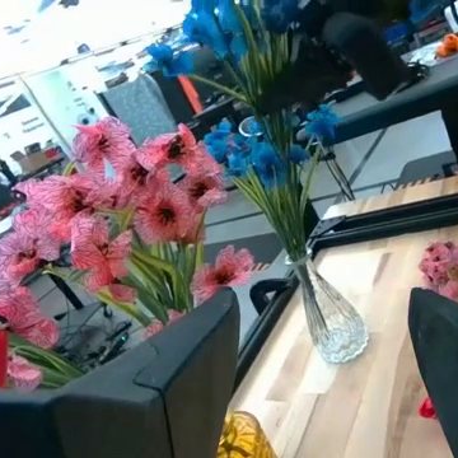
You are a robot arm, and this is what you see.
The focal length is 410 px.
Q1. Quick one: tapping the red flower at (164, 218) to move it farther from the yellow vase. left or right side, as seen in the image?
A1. Right.

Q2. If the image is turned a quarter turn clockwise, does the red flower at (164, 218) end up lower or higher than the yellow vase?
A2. Higher.

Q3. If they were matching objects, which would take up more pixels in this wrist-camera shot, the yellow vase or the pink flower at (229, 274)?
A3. The pink flower.

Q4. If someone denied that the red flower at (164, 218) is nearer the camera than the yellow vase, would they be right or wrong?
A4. Wrong.

